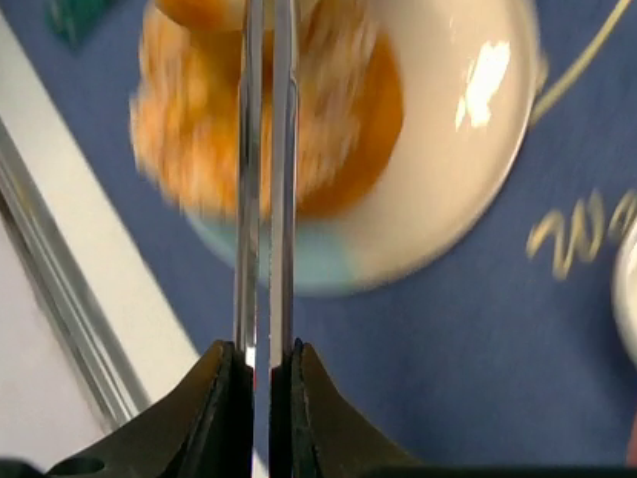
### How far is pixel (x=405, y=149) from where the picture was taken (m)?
~0.311 m

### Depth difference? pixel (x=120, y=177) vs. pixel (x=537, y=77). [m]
~0.098 m

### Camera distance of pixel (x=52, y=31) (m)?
~0.416 m

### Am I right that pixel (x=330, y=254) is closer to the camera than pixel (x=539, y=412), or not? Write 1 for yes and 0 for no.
0

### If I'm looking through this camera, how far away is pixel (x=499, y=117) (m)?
~0.293 m

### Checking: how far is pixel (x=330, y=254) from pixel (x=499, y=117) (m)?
~0.107 m

